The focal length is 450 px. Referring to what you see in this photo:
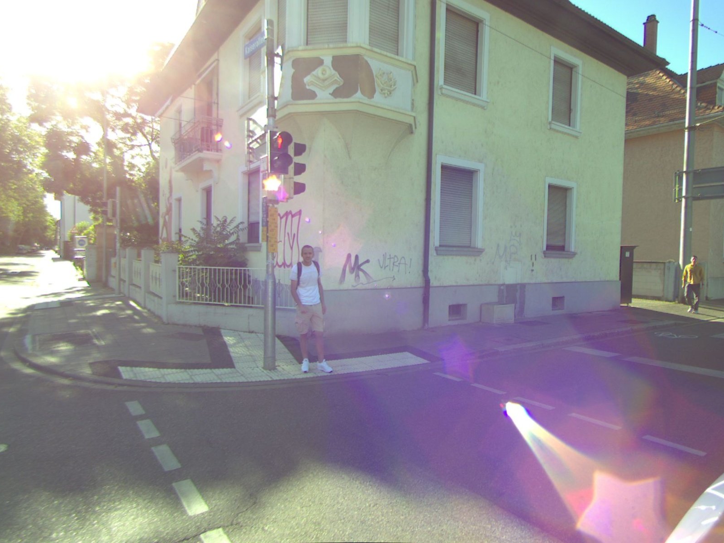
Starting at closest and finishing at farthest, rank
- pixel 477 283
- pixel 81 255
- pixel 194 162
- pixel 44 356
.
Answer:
pixel 44 356 → pixel 477 283 → pixel 194 162 → pixel 81 255

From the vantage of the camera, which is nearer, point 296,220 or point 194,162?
point 296,220

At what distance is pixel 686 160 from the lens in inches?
765

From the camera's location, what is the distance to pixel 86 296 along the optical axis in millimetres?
14255

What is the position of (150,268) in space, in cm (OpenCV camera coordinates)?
(-545, -9, 1155)

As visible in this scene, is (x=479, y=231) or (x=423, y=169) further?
(x=479, y=231)

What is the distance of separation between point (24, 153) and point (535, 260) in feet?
165

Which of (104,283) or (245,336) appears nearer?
(245,336)

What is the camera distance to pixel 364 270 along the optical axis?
8607 millimetres

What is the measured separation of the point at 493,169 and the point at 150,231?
2103cm

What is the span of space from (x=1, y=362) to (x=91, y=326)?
2.42 metres

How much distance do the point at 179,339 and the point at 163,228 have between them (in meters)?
12.9

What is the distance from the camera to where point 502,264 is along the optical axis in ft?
36.0

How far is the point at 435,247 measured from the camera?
9.62 metres

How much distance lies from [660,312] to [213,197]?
13628 mm

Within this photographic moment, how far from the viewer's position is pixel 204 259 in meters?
10.5

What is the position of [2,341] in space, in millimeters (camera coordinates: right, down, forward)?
(-6201, 1160, 7750)

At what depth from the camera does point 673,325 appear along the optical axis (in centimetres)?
1151

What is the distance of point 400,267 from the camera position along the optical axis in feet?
29.9

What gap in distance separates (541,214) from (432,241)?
13.1ft

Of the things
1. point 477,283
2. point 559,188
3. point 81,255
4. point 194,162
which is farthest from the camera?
point 81,255

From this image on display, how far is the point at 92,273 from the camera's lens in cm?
2164

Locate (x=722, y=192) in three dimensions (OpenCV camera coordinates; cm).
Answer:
(1283, -272, 1600)
